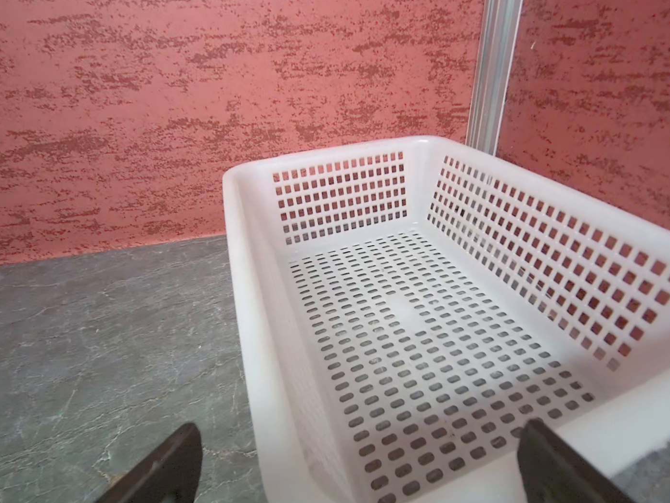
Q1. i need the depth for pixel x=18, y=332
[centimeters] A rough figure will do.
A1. approx. 33 cm

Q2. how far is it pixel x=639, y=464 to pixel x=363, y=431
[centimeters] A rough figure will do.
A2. approx. 17 cm

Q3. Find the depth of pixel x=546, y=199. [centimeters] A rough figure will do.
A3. approx. 26 cm

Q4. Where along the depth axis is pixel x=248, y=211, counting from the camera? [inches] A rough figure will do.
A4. approx. 13 in

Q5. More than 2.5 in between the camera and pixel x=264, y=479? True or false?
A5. true

